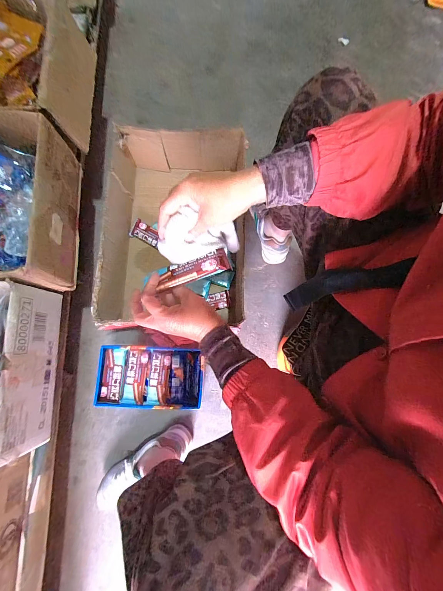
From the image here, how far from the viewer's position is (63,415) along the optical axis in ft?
2.02

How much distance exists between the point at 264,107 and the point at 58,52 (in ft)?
1.80

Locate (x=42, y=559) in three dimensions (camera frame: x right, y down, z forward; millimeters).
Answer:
(-318, 468, 451)

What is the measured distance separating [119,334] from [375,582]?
0.65 m

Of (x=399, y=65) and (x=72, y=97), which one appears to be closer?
(x=72, y=97)

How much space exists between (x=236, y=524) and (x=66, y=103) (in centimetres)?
71.0

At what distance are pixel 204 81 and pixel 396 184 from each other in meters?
0.83

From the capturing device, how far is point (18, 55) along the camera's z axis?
1.499ft

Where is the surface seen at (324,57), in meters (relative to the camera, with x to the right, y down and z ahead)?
(0.338, -0.779, 0.835)

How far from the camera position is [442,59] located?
857 millimetres

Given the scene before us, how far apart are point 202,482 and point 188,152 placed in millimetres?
718

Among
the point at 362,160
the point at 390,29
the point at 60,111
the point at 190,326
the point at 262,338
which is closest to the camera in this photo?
the point at 362,160

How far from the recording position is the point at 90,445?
62.2 cm

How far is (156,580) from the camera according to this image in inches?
8.87

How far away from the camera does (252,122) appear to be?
2.587 feet

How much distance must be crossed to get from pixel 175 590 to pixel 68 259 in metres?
0.49

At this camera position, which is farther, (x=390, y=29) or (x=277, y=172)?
(x=390, y=29)

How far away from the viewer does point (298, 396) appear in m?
0.28

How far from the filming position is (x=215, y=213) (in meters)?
0.29

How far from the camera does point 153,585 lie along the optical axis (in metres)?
0.22

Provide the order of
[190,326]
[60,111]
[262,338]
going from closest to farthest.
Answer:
[190,326] → [60,111] → [262,338]

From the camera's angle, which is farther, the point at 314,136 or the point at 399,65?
the point at 399,65

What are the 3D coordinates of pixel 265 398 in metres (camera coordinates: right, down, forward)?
(0.047, 0.110, 0.274)
